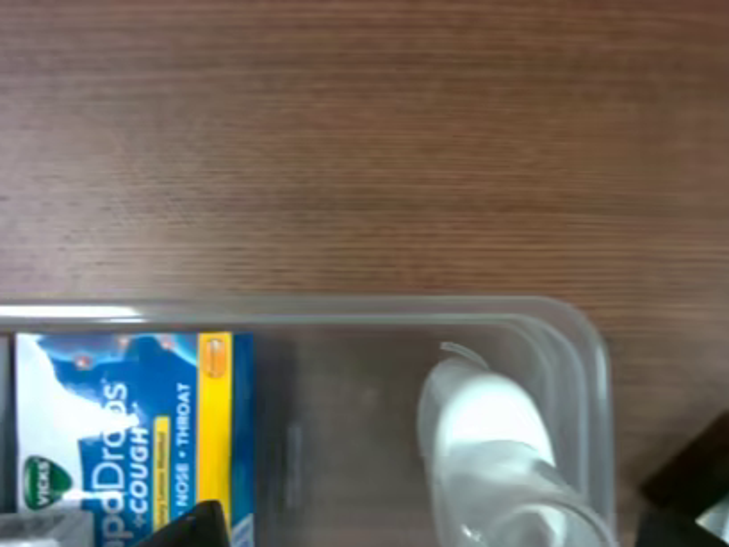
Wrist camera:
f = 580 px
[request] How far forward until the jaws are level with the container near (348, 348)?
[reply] 14.9 centimetres
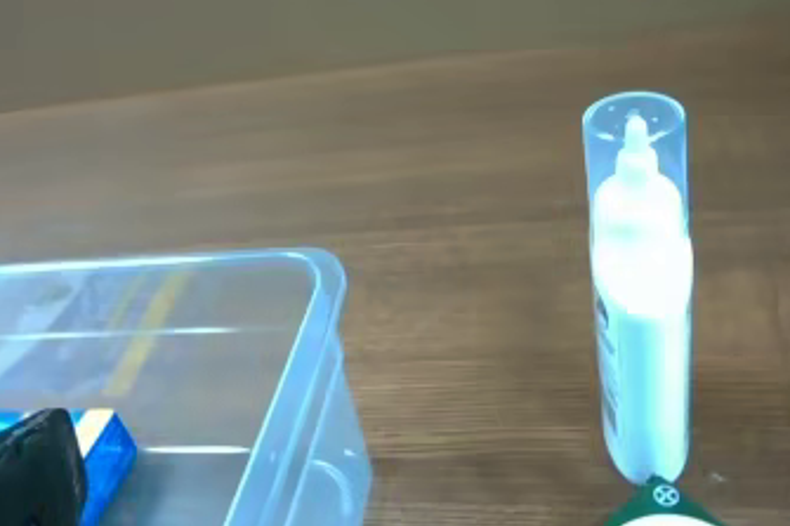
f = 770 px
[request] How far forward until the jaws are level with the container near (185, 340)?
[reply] 17.0 centimetres
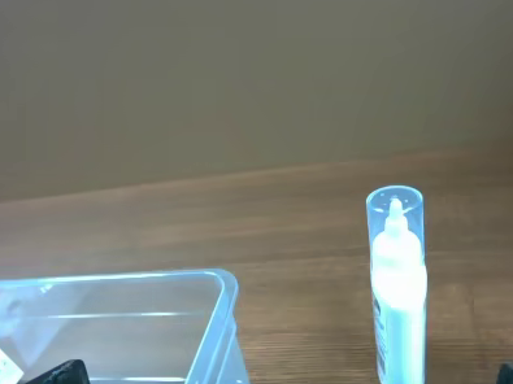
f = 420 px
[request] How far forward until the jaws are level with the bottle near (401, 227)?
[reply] 11.9 centimetres
